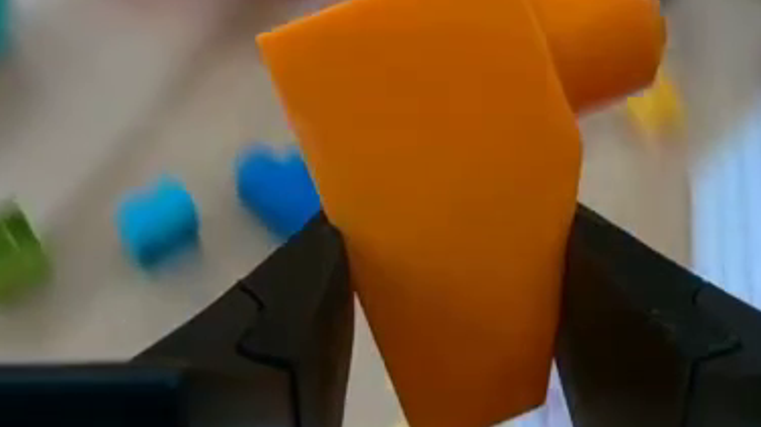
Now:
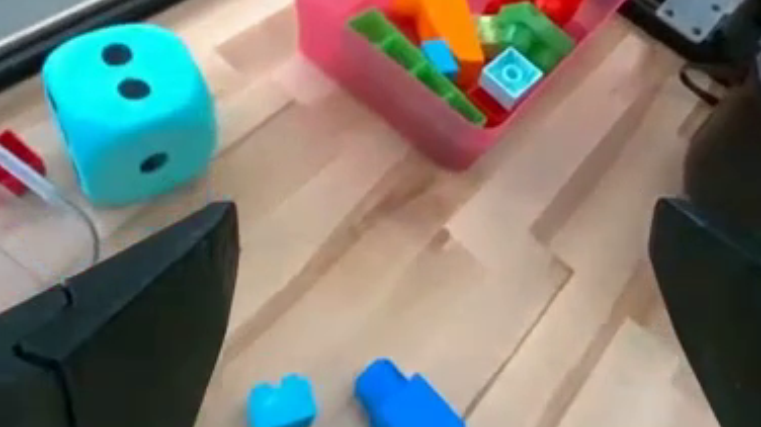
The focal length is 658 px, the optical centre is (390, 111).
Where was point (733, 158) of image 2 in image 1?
out of view
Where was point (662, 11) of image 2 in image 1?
out of view
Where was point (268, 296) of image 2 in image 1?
[118, 138]
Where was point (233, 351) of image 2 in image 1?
[94, 194]
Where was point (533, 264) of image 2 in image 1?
hidden
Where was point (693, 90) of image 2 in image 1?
out of view
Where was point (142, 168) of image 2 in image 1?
out of view
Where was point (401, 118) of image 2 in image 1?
out of view
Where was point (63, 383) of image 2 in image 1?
on the gripper
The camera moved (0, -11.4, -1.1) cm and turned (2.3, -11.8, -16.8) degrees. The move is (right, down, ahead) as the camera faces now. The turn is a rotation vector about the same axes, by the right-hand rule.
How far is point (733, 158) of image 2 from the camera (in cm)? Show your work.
Same point in image 1: out of view, so can't triangulate
Estimated depth ≈ 45.1 cm
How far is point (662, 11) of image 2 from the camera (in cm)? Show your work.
Same point in image 1: out of view, so can't triangulate
Estimated depth ≈ 62.7 cm
